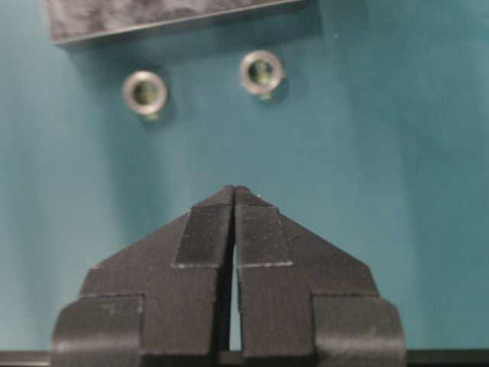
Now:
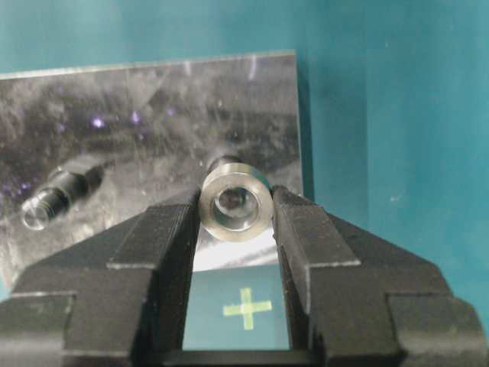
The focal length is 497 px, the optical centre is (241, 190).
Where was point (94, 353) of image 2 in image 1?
on the gripper
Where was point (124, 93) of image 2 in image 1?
out of view
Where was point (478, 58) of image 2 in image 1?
out of view
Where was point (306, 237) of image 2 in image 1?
on the gripper
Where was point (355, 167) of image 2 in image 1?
out of view
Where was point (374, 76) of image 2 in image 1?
out of view
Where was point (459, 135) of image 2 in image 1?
out of view
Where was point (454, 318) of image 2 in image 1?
on the gripper
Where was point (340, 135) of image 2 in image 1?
out of view
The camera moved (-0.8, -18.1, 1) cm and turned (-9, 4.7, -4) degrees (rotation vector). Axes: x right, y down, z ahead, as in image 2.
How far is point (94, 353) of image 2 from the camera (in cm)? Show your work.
Same point in image 1: it moves with the camera, so can't triangulate
Depth by eye ~ 7.9 cm
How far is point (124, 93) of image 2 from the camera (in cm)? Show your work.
Same point in image 1: out of view, so can't triangulate
Depth by eye ~ 21.9 cm
